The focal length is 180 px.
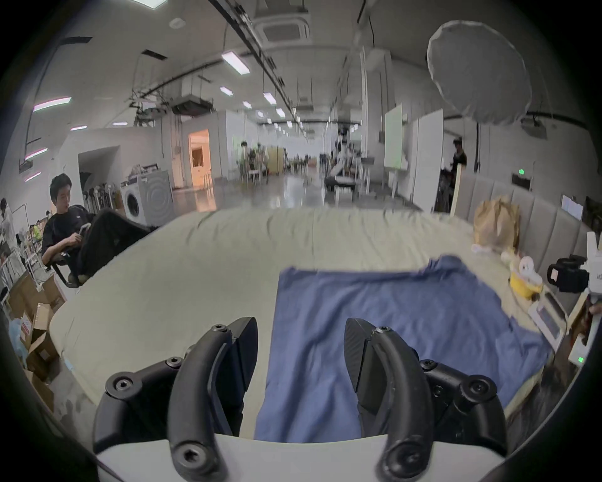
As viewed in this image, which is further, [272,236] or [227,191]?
[227,191]

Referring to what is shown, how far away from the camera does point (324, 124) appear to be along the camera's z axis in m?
6.138

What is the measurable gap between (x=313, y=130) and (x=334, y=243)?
23.604 ft

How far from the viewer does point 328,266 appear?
0.510 meters

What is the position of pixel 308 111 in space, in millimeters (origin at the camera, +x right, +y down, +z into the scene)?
(288, -5313, 6023)

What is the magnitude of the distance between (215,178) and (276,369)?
7.366 m

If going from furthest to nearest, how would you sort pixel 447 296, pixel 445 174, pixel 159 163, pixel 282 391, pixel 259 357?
pixel 159 163 → pixel 445 174 → pixel 447 296 → pixel 259 357 → pixel 282 391

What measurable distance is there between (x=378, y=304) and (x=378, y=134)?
20.322ft

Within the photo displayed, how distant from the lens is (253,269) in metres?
0.502

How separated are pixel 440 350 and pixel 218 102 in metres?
8.397

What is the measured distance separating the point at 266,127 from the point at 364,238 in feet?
24.546

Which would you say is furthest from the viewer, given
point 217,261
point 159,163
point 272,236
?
point 159,163

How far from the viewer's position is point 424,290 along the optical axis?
0.392 metres

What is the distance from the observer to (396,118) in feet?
9.948

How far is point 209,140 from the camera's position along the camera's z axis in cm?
562.5

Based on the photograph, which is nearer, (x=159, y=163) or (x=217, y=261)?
(x=217, y=261)

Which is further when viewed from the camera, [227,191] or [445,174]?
[227,191]

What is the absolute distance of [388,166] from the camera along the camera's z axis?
3661mm

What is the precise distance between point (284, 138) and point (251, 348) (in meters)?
7.662

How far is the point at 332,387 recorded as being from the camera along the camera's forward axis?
0.675 ft

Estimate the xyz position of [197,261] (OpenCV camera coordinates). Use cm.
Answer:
(-34.5, 6.5, 52.7)

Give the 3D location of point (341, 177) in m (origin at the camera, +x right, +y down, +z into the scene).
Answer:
(0.925, -1.483, 3.902)

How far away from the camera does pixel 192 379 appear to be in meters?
0.044
